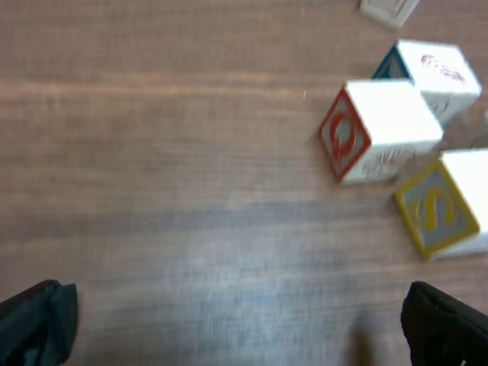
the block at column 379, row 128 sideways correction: right 5.6 centimetres
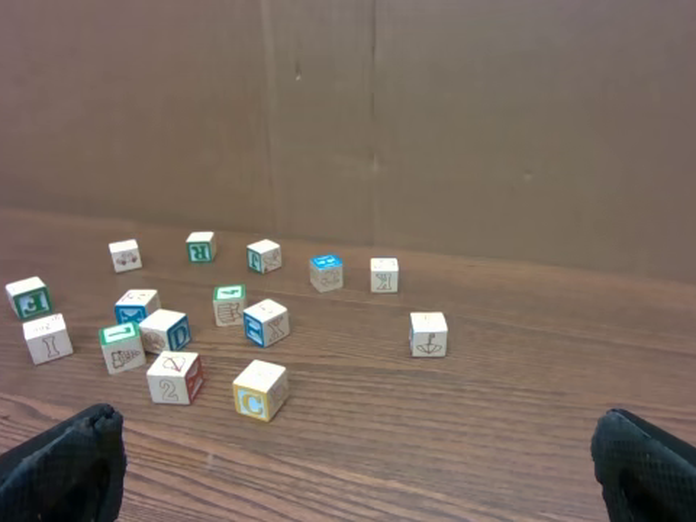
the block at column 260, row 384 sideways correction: left 8.1 centimetres
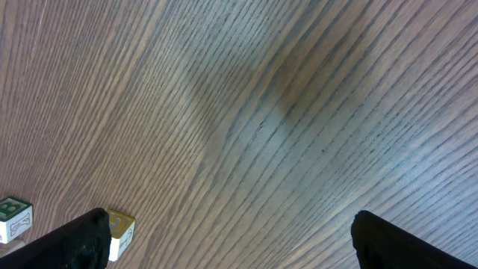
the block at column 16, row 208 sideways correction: left 23.9 centimetres
